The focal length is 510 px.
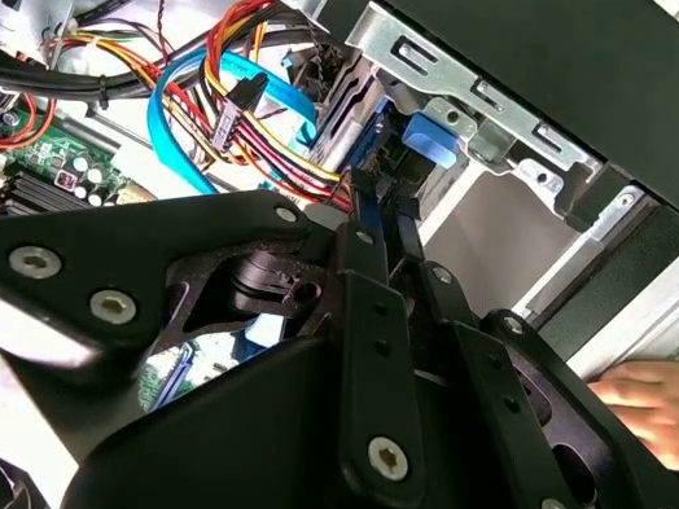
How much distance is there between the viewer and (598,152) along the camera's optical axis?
14.1 cm

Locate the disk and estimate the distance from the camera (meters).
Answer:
(367, 214), 0.132 meters

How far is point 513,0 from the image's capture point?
0.12 metres

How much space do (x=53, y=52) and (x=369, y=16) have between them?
6.78 inches

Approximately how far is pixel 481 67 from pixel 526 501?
0.335 ft

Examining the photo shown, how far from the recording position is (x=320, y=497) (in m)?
0.07

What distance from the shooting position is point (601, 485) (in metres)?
0.09

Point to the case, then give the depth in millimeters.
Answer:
[552, 53], 128 millimeters

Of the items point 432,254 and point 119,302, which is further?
point 432,254

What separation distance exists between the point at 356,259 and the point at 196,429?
54mm

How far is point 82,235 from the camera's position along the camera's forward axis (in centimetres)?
7.8

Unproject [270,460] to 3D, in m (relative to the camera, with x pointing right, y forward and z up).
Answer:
(-0.009, 0.067, -0.027)

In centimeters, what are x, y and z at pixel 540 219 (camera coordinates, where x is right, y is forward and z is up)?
(8.1, 20.4, 1.4)

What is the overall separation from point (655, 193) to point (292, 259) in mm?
110

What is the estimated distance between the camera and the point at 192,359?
0.38 meters

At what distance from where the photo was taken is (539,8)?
0.402 feet

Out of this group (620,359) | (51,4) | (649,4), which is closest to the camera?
(649,4)

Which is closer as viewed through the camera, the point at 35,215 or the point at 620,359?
the point at 35,215

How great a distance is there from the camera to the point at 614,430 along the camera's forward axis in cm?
9.7
